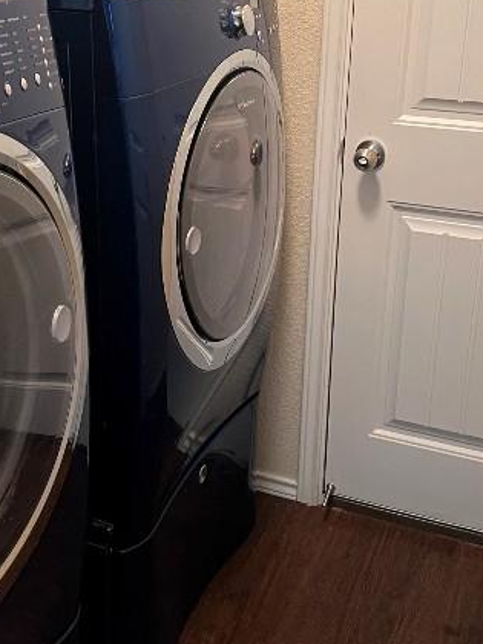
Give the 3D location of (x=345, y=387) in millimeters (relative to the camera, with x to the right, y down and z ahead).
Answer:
(247, 151, 2083)

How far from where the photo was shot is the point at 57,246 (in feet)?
3.50

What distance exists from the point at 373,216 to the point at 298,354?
392mm

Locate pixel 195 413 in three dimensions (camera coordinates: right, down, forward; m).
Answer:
(-0.08, 0.16, 1.59)

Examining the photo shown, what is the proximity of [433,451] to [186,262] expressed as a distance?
945 millimetres

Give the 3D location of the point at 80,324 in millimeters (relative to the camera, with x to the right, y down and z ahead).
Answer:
(-214, 2, 1146)

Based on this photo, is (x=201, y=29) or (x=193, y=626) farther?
(x=193, y=626)

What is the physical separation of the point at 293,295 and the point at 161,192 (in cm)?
79

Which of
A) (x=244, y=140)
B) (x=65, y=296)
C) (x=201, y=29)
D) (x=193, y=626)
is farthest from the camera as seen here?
(x=193, y=626)

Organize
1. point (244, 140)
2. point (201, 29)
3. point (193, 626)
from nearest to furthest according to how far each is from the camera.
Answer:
point (201, 29), point (244, 140), point (193, 626)

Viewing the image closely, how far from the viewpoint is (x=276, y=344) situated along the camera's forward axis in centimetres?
208

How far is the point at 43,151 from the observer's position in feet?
3.30

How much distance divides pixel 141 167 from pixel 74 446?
40 cm

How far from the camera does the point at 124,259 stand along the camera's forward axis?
1266 mm

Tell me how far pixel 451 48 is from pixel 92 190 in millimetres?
856

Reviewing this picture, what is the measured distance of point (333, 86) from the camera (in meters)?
1.78

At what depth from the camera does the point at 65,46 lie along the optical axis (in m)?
1.18

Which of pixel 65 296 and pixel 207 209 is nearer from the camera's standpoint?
pixel 65 296

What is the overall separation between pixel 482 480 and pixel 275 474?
503 mm

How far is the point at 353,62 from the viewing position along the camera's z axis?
1757mm

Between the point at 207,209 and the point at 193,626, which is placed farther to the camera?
the point at 193,626

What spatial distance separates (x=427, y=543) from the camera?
211 centimetres

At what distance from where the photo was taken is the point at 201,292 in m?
1.49
